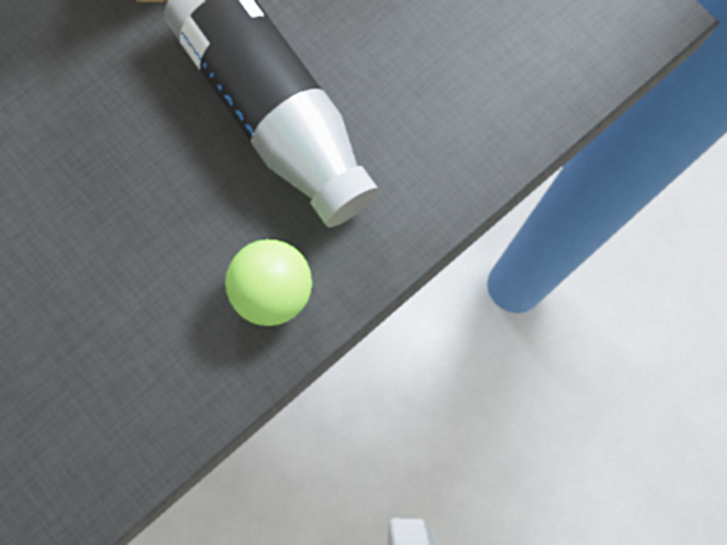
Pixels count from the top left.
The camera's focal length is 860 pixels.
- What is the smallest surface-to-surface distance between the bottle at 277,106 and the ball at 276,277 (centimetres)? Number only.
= 2
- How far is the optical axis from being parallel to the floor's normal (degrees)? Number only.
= 14
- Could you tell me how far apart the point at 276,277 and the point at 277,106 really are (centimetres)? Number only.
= 8
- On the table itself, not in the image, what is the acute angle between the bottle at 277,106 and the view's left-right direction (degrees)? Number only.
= 55
